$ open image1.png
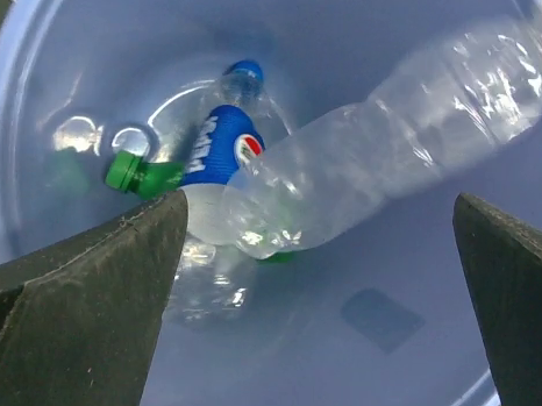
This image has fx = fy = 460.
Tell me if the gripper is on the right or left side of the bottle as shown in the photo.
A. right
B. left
B
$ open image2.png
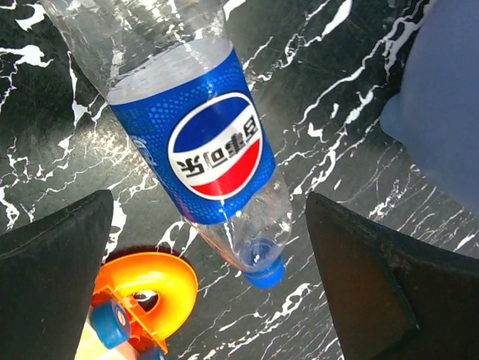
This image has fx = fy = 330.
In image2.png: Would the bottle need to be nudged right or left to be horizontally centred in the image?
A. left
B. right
B
